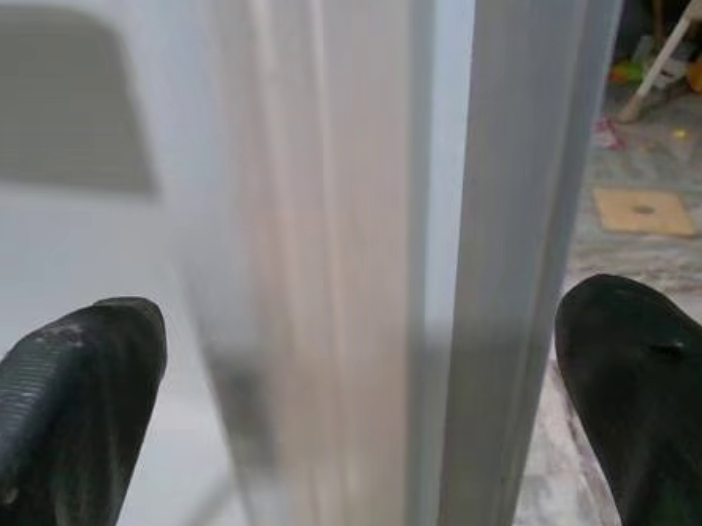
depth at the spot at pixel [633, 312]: 8.7 centimetres
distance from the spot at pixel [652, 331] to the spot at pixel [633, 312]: 0.6 centimetres
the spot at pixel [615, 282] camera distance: 9.9 centimetres
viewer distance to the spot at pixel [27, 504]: 5.8 centimetres
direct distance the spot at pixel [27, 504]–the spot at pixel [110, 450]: 1.6 centimetres
